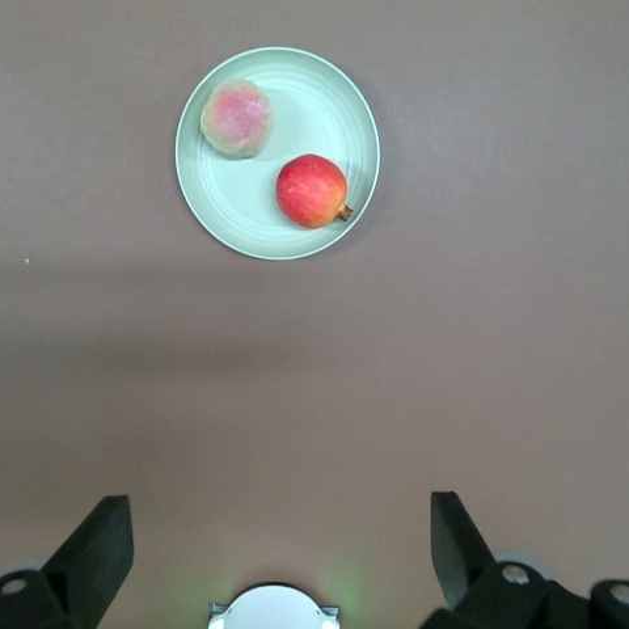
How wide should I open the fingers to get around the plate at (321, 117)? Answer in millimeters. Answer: It's about 227 millimeters across.
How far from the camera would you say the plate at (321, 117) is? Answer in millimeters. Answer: Roughly 566 millimeters.
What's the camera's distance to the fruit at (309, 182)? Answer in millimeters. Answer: Roughly 516 millimeters.
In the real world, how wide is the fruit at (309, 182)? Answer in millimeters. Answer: My estimate is 74 millimeters.
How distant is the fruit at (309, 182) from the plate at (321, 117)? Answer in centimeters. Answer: I get 10.1 centimeters.
